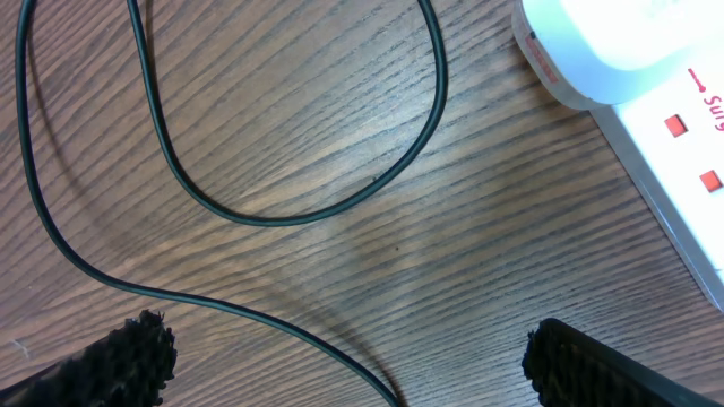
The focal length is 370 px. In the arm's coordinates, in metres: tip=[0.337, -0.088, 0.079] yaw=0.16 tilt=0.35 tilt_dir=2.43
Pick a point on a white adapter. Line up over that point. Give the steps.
White adapter: at (639, 74)
Where the gripper would land: (400, 244)
Offset right in the image ~ 0.069 m
Offset up in the image ~ 0.069 m
Image right, in the arm's axes = (cos(yaw), sin(yaw)) = (cos(0.16), sin(0.16)) = (0.987, 0.159)
Image up, in the arm's axes = (-sin(yaw), cos(yaw)) = (-0.159, 0.987)
Move = offset right * image right + offset up * image up = 0.069 * (0.987, 0.159) + 0.069 * (-0.159, 0.987) = (0.057, 0.079) m
New position = tip + move = (0.337, -0.088) + (0.057, 0.079) = (0.394, -0.009) m
Length of the move = sqrt(0.057**2 + 0.079**2) = 0.097 m
Lined up already (within 0.02 m)? 0.097 >= 0.02, so no
